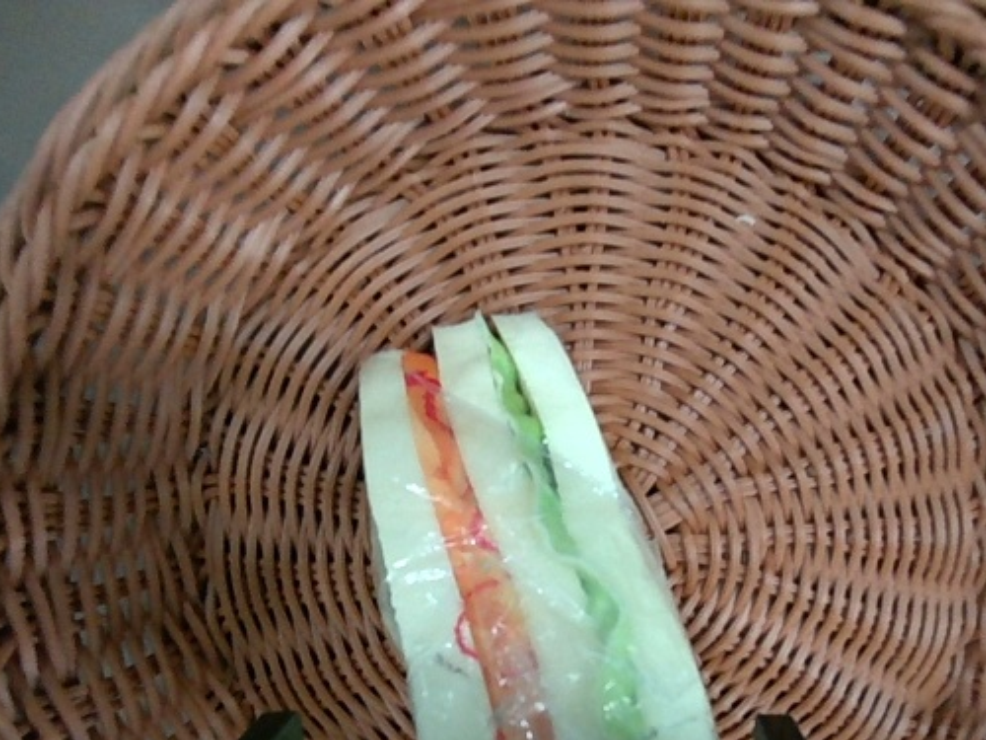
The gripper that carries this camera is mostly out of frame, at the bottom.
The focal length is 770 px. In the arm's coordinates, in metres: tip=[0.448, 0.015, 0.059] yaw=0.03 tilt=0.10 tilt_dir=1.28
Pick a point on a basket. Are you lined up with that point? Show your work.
Basket: pixel (868, 261)
Going straight down, the gripper lands at: (534, 729)
Gap right in the image: about 0.088 m
Gap up in the image: about 0.106 m
Image right, in the arm's axes = (cos(yaw), sin(yaw)) = (cos(0.03), sin(0.03)) = (1.000, 0.030)
Image up, in the arm's axes = (-sin(yaw), cos(yaw)) = (-0.030, 1.000)
Move = gap right * image right + gap up * image up = 0.088 * (1.000, 0.030) + 0.106 * (-0.030, 1.000) = (0.085, 0.109) m
Goal = tip + move = (0.448, 0.015) + (0.085, 0.109) = (0.533, 0.124) m
Length of the move = sqrt(0.085^2 + 0.109^2) = 0.138 m
Lined up (within 0.02 m)? 0.138 >= 0.02, so no
